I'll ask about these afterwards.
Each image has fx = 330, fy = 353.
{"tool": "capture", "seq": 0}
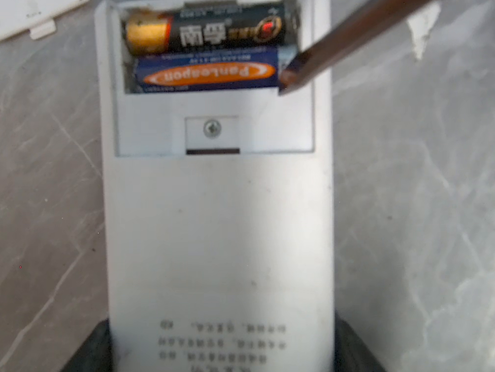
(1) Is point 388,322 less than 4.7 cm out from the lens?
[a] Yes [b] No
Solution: b
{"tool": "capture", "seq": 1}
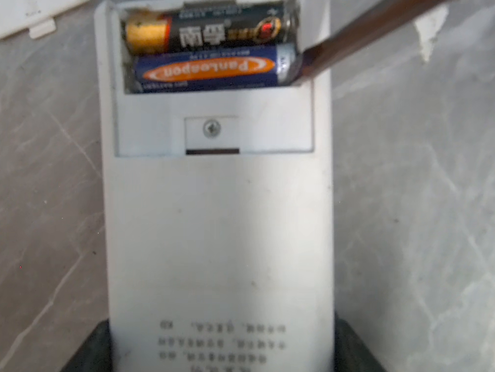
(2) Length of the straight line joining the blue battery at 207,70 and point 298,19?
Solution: 2.5 cm.
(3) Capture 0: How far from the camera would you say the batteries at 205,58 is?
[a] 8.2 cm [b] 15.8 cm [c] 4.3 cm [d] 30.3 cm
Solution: a
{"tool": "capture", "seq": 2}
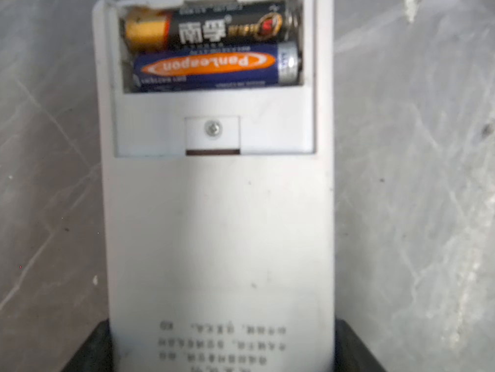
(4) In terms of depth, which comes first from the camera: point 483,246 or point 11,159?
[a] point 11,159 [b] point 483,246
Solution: b
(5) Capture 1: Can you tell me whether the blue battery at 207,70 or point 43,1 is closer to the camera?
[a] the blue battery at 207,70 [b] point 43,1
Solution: a
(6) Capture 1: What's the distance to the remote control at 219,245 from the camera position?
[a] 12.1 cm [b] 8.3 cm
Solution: b
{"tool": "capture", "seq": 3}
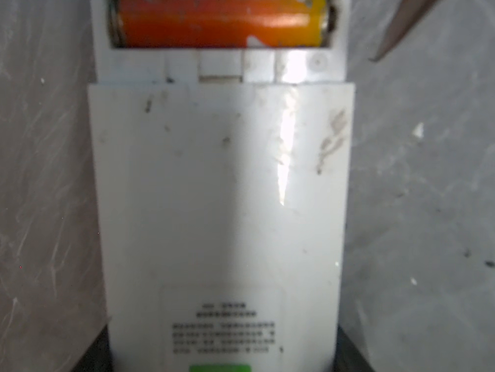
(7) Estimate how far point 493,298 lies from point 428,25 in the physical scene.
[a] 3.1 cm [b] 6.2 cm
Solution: b
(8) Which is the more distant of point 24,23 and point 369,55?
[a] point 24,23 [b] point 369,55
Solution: a
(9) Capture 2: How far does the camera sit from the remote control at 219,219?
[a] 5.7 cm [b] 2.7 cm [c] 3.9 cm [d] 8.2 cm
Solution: d
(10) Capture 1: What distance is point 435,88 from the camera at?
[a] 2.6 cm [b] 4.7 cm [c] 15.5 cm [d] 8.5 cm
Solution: d
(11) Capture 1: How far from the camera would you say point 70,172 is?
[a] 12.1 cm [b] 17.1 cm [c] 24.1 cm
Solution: a
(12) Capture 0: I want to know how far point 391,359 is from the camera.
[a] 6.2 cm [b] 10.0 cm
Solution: b
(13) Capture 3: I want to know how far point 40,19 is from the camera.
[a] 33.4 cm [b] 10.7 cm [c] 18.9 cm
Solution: b
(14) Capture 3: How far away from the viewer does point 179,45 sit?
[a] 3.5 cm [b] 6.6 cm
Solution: b
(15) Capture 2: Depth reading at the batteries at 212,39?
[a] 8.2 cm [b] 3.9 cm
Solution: a
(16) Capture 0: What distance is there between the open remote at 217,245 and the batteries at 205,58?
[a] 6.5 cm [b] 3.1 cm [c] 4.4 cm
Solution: c
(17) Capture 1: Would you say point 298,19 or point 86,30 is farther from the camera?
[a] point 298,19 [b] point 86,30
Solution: b
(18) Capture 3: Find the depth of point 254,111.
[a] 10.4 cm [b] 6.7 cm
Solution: b
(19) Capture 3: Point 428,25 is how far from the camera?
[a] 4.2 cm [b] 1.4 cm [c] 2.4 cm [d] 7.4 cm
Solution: d
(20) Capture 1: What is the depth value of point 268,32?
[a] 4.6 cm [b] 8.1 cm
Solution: b
